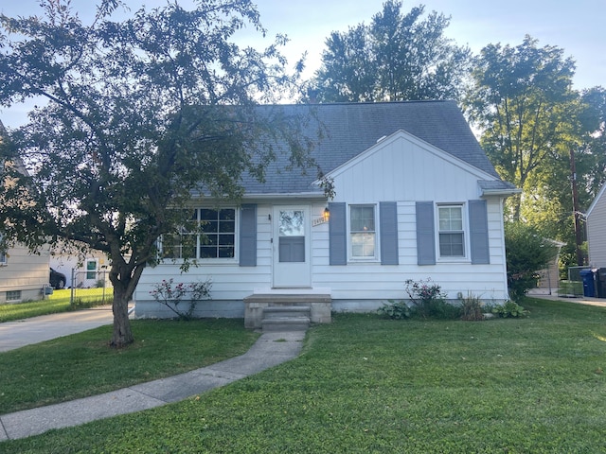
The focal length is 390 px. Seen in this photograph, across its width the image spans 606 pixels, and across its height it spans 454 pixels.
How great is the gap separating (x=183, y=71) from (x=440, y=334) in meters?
6.03

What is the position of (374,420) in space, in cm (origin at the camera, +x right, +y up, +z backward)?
(60, -162, -328)

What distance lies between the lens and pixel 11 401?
3.96m

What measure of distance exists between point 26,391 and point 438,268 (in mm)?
8121

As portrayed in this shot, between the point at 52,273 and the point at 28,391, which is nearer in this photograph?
the point at 28,391

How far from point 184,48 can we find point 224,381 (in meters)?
4.72

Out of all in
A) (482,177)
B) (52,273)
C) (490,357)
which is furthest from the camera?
(52,273)

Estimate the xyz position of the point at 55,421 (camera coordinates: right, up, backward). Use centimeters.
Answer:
(-218, -172, -345)

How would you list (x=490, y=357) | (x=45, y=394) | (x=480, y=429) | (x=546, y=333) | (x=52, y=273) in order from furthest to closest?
(x=52, y=273) → (x=546, y=333) → (x=490, y=357) → (x=45, y=394) → (x=480, y=429)

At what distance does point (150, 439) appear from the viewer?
3021 mm

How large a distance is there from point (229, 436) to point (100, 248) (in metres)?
4.32

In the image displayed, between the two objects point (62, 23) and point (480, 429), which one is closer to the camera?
point (480, 429)

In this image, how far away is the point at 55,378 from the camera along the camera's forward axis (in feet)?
15.3

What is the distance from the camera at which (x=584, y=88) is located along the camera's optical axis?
25.7 m

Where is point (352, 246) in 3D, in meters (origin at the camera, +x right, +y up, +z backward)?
(1.22, -0.48, -9.59)

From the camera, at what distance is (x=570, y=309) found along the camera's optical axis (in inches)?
417

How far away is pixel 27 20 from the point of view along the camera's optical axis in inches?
217

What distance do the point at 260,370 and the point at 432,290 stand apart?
5531mm

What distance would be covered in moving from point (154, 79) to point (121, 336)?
13.2 ft

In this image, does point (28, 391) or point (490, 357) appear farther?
point (490, 357)

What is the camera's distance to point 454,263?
9.34 metres

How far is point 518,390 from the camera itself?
13.1 ft

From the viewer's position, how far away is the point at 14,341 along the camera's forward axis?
7.02 meters
